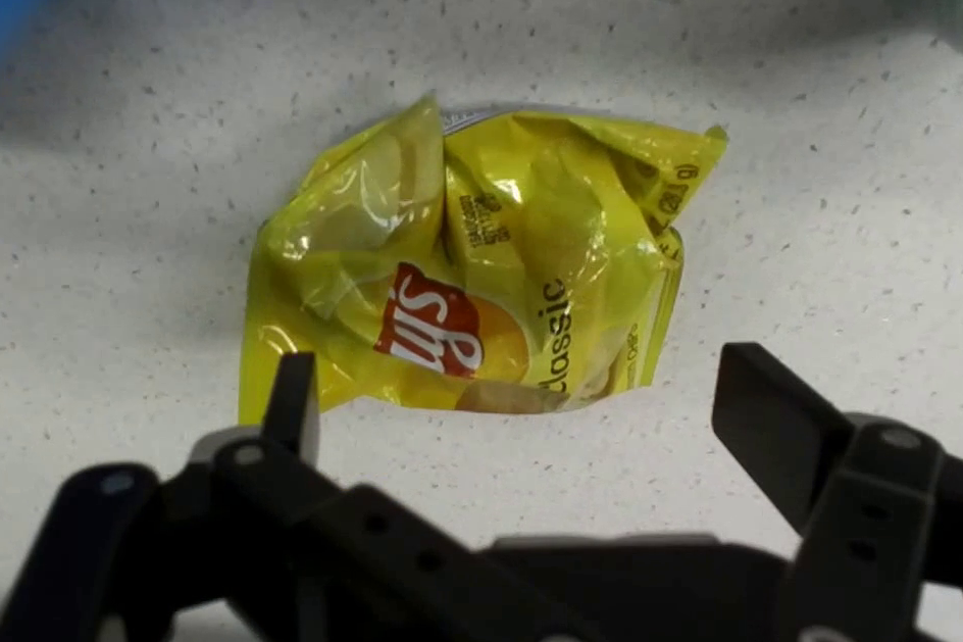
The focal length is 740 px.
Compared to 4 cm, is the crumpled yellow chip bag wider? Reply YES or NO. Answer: YES
